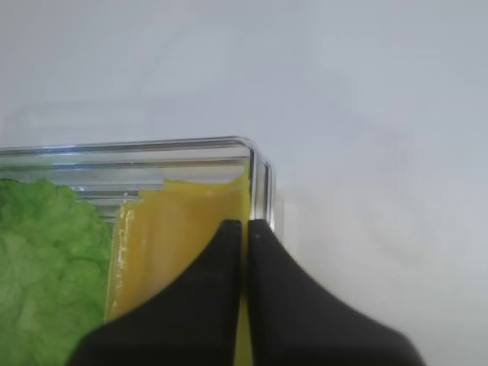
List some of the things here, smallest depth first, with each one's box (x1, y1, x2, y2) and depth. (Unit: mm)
- clear plastic container: [0, 137, 274, 227], 209 mm
- green lettuce leaf: [0, 179, 111, 366], 209 mm

